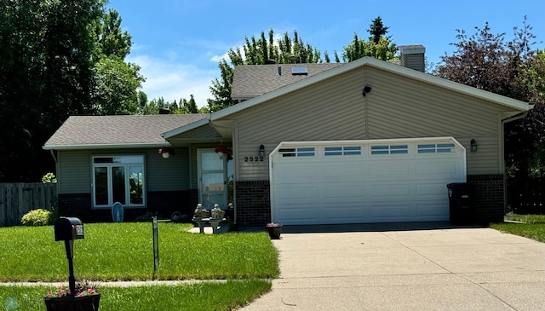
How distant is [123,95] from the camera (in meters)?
33.2

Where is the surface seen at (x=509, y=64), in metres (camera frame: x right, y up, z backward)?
(9.39, 3.61, -21.52)

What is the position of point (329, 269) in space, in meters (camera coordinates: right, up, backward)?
(0.93, -1.85, -8.82)

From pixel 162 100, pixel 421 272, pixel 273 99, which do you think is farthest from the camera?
pixel 162 100

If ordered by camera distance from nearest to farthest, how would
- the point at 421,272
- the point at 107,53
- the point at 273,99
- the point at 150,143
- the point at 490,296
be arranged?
the point at 490,296, the point at 421,272, the point at 273,99, the point at 150,143, the point at 107,53

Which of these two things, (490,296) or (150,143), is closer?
(490,296)

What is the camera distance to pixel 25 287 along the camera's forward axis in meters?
7.83

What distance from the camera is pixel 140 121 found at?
73.6 ft

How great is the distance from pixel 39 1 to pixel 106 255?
22.4m

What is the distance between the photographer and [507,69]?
21141 mm

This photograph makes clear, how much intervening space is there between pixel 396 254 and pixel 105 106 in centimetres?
2524

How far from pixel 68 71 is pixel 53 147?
12739 millimetres

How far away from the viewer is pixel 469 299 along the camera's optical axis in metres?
6.72

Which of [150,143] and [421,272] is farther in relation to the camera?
[150,143]

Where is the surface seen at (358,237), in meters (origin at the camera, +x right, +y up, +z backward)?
(1.98, -1.88, -12.48)

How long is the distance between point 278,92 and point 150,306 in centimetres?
867

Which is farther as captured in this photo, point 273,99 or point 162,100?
point 162,100

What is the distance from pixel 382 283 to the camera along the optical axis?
25.3ft

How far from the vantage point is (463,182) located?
47.3 feet

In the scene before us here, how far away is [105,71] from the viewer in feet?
108

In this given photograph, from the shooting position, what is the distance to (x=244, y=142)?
14555 mm

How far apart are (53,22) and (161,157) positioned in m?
13.9

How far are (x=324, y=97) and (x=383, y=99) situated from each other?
1.57 metres
